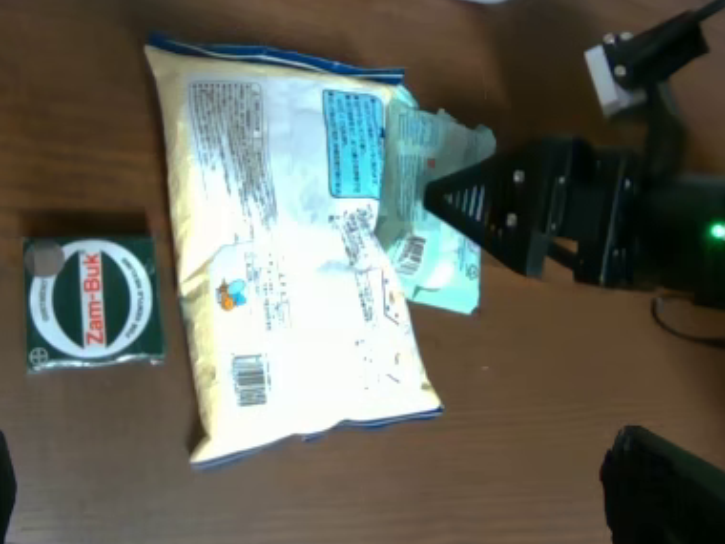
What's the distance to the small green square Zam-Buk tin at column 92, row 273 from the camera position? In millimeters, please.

Approx. 294 millimeters

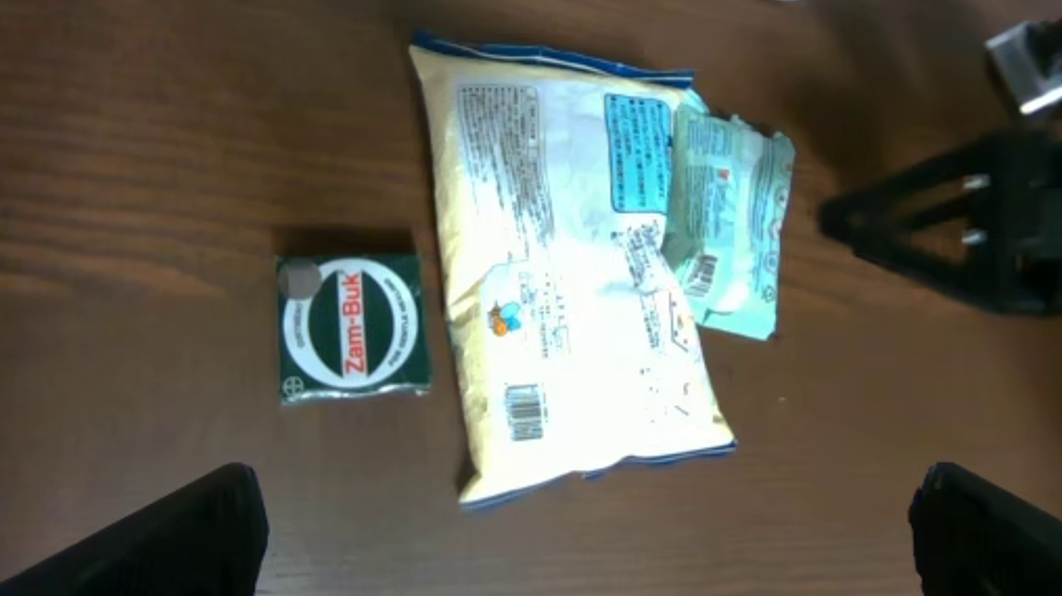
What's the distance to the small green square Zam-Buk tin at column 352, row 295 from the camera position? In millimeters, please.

Approx. 294 millimeters

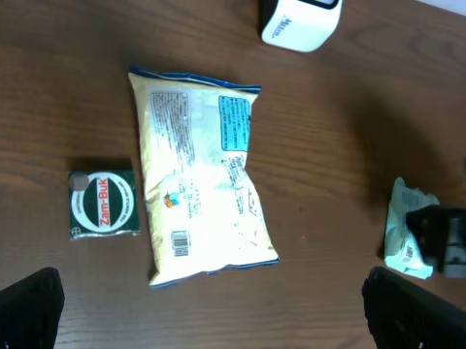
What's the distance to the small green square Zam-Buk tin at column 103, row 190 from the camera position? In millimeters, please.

Approx. 295 millimeters

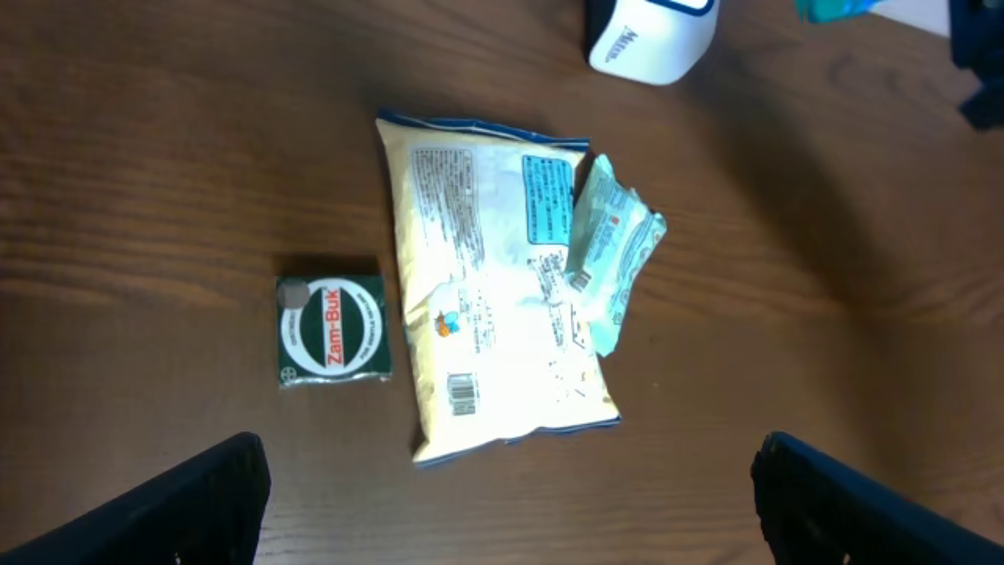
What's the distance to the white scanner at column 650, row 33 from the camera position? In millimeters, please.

Approx. 380 millimeters

